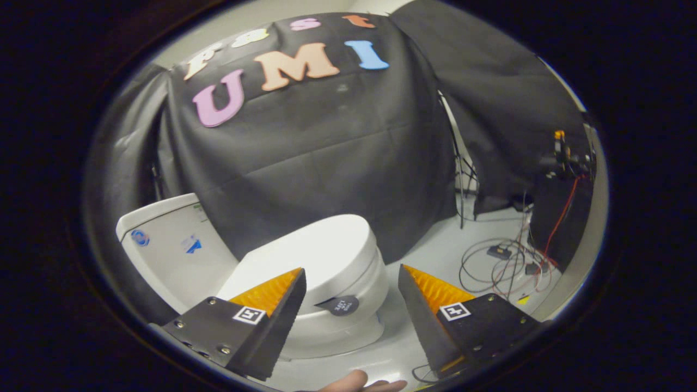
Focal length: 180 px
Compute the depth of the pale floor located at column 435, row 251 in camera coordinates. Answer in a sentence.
From the lens, the pale floor located at column 435, row 251 is about 0.867 m away.
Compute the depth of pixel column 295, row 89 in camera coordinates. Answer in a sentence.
From the lens, pixel column 295, row 89 is about 0.626 m away.
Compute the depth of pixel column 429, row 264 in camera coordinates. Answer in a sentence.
From the lens, pixel column 429, row 264 is about 0.789 m away.
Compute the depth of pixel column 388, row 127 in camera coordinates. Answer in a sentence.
From the lens, pixel column 388, row 127 is about 0.727 m away.
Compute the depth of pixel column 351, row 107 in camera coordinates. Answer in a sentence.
From the lens, pixel column 351, row 107 is about 0.696 m away.
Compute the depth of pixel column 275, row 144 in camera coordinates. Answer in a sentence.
From the lens, pixel column 275, row 144 is about 0.683 m away.
